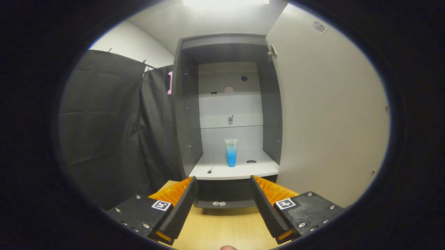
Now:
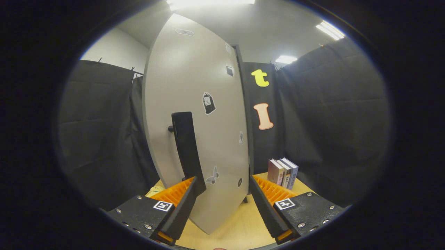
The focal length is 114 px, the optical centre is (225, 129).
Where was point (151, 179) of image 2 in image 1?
[156, 181]
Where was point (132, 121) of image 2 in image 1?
[140, 115]
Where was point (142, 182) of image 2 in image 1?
[146, 183]
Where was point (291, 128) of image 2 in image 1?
hidden
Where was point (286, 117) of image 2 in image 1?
hidden
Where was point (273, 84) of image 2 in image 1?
hidden
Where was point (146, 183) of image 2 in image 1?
[151, 184]
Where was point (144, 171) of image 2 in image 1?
[150, 172]
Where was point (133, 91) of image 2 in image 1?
[143, 84]
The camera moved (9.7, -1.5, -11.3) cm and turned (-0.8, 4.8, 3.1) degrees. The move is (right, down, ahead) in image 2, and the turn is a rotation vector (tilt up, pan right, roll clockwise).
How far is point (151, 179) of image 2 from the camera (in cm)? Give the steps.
In image 1: (156, 181)
Lens distortion: too large to triangulate
Estimated depth ≈ 88.5 cm
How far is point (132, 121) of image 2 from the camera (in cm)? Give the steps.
In image 1: (140, 115)
Lens distortion: too large to triangulate
Estimated depth ≈ 87.6 cm
